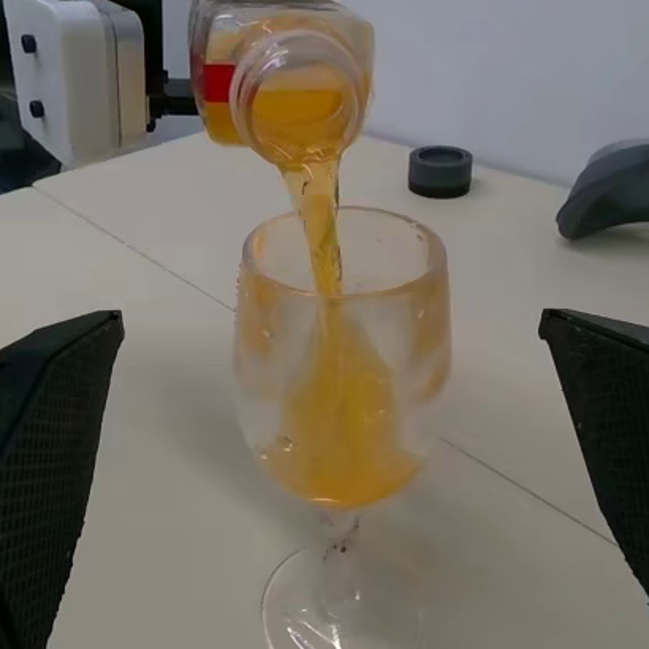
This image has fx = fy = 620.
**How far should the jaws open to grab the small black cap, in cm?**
approximately 6.3 cm

